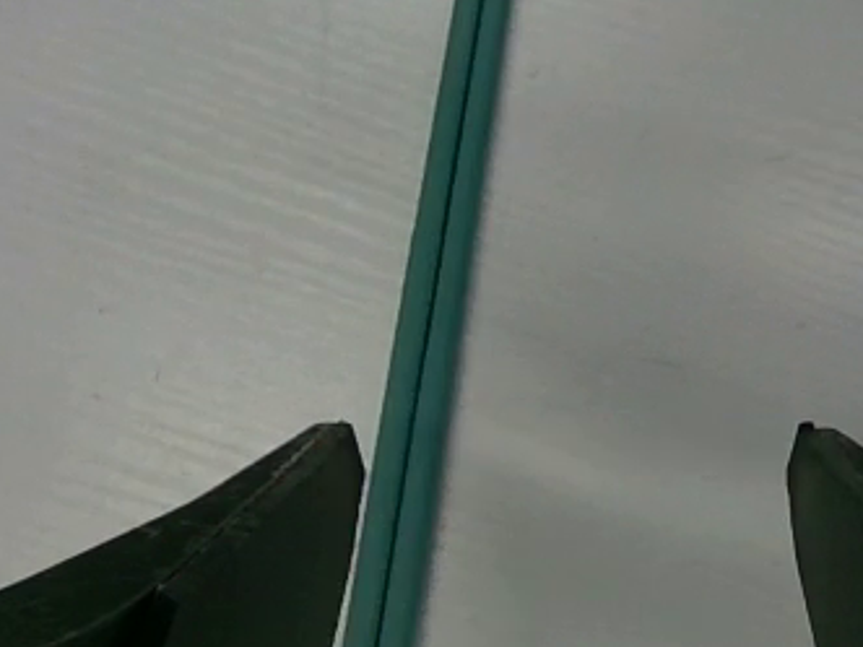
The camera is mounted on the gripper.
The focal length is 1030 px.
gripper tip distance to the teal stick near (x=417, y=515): 2.1in.
